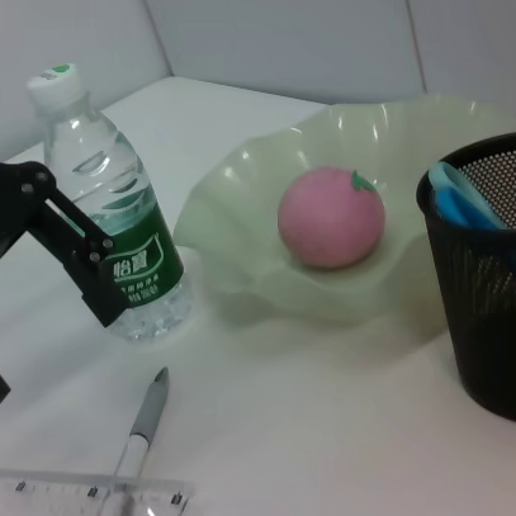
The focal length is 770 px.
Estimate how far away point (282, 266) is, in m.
0.497
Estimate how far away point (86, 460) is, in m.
0.412
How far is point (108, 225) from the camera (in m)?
0.446
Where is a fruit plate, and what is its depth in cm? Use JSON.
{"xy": [392, 141], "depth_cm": 53.3}
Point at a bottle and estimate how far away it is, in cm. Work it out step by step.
Pixel: (90, 157)
Edge pixels: (57, 68), (160, 333)
Size in pixels = sqrt((160 - 57)**2 + (333 - 68)**2) = 284 px
Actual size ~ 17.6 cm
Depth = focal length * actual size / size in pixels = 770 * 17.6 / 284 = 47.7 cm
